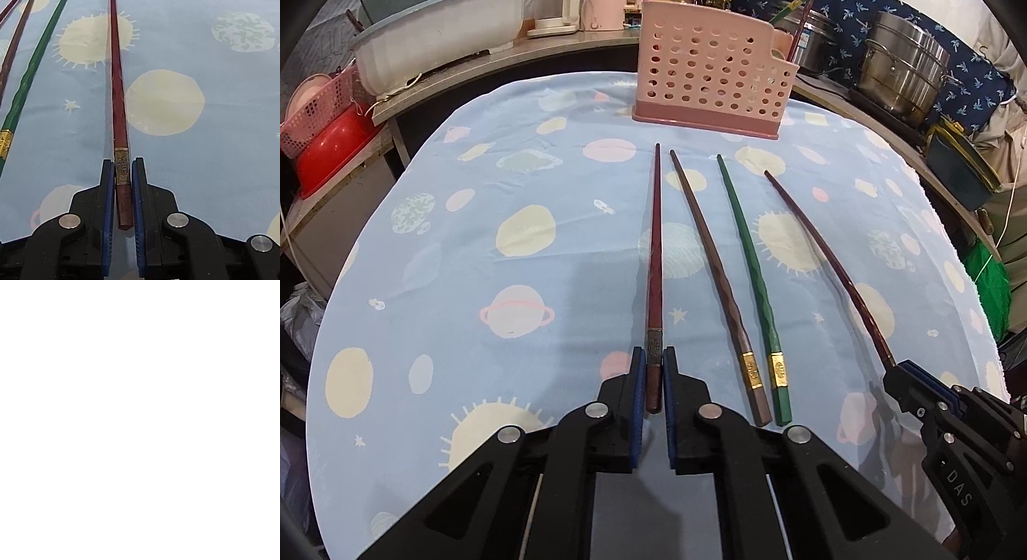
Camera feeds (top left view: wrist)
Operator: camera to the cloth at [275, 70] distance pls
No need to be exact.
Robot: It's about 17 cm away.
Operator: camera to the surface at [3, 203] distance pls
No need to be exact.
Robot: It's about 14 cm away.
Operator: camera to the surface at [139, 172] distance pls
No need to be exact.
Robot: It's about 11 cm away.
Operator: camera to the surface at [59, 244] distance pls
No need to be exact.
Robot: It's about 7 cm away.
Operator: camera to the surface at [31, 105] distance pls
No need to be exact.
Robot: It's about 17 cm away.
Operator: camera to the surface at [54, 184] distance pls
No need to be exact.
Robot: It's about 15 cm away.
